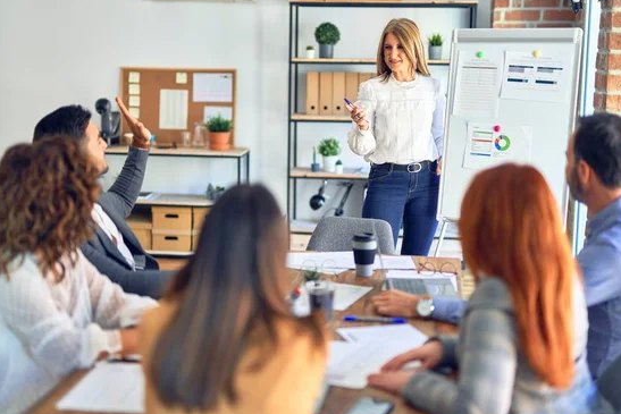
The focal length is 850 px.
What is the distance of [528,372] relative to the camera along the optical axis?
5.32ft

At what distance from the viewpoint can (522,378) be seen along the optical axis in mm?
1632

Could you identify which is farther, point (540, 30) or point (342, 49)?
point (342, 49)

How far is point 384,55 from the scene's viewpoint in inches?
155

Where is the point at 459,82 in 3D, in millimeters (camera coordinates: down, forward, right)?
(-586, 3971, 698)

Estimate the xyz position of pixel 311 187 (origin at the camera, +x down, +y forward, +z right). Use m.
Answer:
(-0.14, 5.93, 0.01)

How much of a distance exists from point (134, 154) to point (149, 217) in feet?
8.26

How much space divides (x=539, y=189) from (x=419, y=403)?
485 mm

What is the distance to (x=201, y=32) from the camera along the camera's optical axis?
19.1 feet

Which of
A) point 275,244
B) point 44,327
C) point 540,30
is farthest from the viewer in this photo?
point 540,30

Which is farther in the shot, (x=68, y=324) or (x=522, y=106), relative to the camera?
(x=522, y=106)

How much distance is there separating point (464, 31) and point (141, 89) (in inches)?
107

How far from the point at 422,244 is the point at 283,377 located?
2.63 meters

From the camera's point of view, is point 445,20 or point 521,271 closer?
point 521,271

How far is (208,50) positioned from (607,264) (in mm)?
4217

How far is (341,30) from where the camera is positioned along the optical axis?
5719 mm

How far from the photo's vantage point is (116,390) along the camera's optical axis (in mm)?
1727

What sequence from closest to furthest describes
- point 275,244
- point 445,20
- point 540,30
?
point 275,244
point 540,30
point 445,20

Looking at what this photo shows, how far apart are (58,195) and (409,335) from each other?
918 millimetres

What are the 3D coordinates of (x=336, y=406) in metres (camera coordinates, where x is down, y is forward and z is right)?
(0.40, 1.70, 0.05)

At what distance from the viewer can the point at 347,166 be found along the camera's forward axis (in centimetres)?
586

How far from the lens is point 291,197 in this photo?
19.6ft

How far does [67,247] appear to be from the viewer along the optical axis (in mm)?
1919
